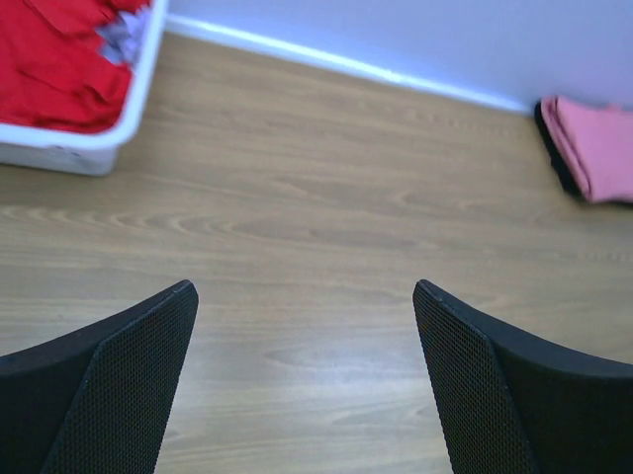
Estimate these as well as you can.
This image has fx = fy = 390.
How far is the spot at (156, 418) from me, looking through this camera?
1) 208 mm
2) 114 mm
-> 2) 114 mm
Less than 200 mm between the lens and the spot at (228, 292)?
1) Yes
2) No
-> 2) No
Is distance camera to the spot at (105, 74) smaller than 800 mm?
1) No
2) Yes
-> 2) Yes
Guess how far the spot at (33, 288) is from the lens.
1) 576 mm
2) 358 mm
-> 2) 358 mm
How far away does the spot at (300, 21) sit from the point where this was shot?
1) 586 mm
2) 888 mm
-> 1) 586 mm
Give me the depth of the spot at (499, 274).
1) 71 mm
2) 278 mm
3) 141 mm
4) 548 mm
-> 4) 548 mm
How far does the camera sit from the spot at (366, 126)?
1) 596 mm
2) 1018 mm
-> 1) 596 mm
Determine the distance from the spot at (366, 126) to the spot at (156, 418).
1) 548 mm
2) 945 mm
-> 1) 548 mm
